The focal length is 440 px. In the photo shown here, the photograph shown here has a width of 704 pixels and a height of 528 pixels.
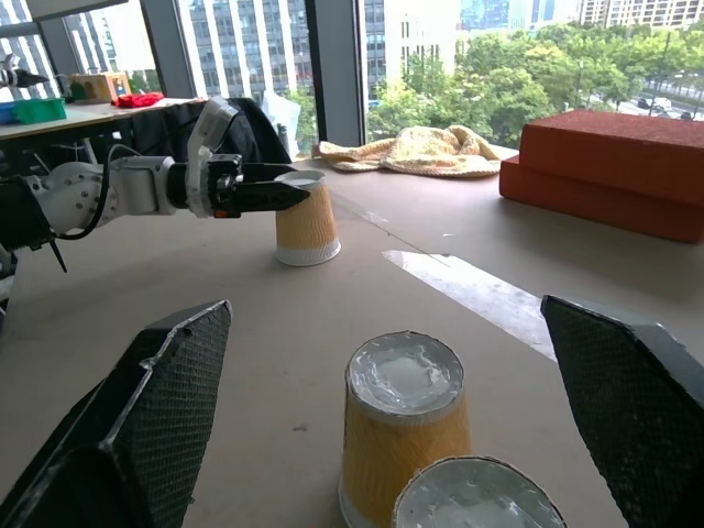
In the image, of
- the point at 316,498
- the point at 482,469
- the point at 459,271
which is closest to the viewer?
the point at 482,469

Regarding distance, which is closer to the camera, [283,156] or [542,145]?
[542,145]

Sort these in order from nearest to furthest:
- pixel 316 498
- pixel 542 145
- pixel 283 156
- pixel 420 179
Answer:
pixel 316 498 < pixel 542 145 < pixel 420 179 < pixel 283 156

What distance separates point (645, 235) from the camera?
17.99 inches

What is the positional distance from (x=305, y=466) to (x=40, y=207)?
1.095 feet

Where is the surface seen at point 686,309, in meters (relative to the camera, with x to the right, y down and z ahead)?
(0.267, 0.036, 0.337)

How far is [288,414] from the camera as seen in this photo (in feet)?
0.910

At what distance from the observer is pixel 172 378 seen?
0.072 m

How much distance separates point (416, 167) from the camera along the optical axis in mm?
720

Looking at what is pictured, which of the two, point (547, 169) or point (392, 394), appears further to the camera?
point (547, 169)

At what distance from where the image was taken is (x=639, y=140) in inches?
16.90

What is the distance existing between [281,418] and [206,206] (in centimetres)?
24.4

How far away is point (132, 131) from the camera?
114.2 centimetres

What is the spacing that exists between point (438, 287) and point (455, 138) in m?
0.455

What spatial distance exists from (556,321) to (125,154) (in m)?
0.475

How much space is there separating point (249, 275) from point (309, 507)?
265 millimetres

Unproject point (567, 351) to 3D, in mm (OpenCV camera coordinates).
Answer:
(46, 18, 90)

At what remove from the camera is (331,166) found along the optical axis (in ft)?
2.592

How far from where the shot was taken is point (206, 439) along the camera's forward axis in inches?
3.29

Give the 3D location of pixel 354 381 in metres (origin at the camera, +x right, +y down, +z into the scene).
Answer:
(0.003, 0.050, 0.184)

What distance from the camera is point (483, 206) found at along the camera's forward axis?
569 millimetres

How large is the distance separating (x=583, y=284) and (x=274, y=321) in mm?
273

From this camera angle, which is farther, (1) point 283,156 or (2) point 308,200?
(1) point 283,156
